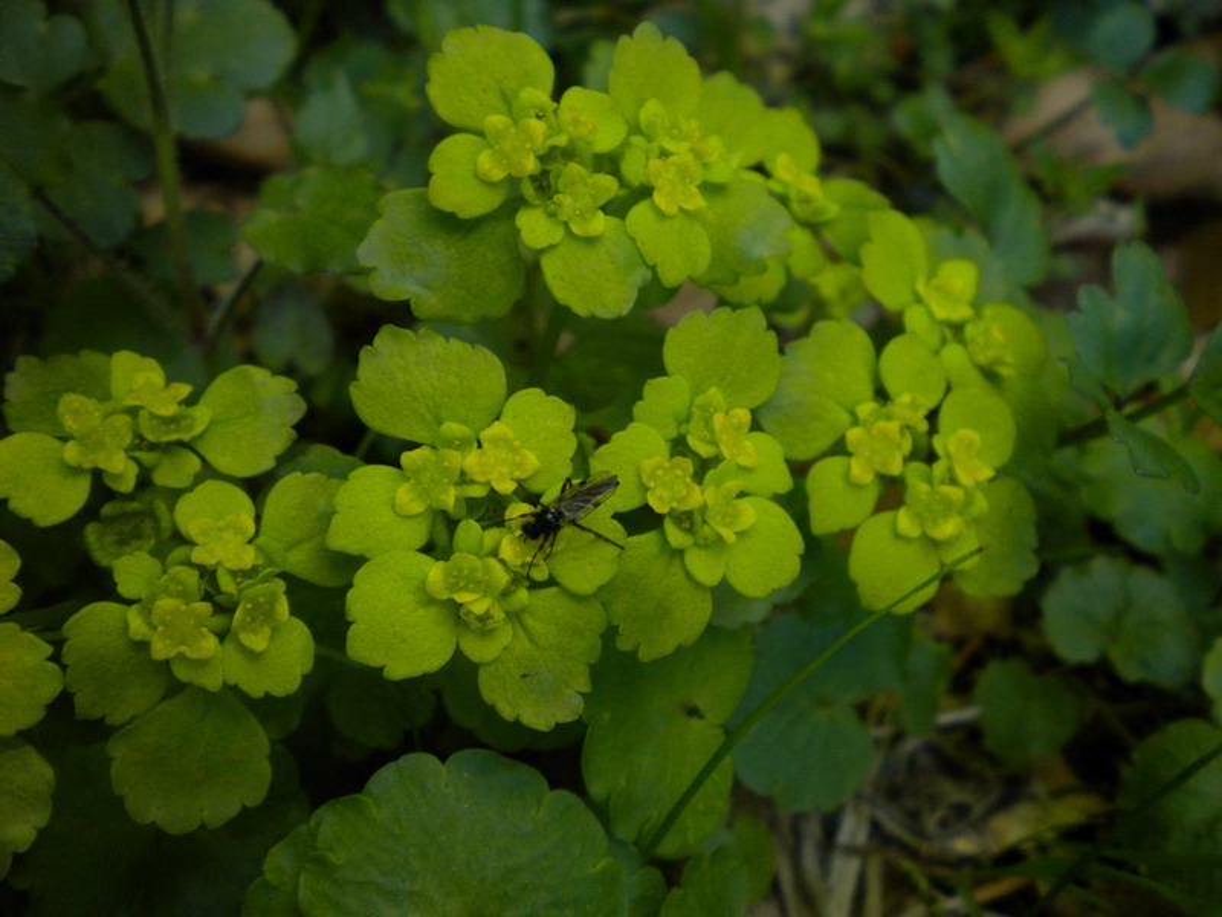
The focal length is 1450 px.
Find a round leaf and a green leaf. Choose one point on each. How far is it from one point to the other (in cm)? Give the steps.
Round leaf: at (191, 761), depth ~ 10.6 cm
Green leaf: at (663, 737), depth ~ 11.9 cm
Difference in the image plane ~ 3.5 cm
Depth difference = 11.9 - 10.6 = 1.3 cm
Straight-line distance = sqrt(difference in the image plane**2 + depth difference**2) = sqrt(3.5**2 + 1.3**2) = 3.7 cm
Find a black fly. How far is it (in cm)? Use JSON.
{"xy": [568, 511], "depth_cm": 10.4}
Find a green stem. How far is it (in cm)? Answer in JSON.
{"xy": [782, 696], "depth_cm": 12.1}
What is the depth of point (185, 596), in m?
0.104
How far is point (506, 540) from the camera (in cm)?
10.4
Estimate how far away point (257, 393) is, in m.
0.113
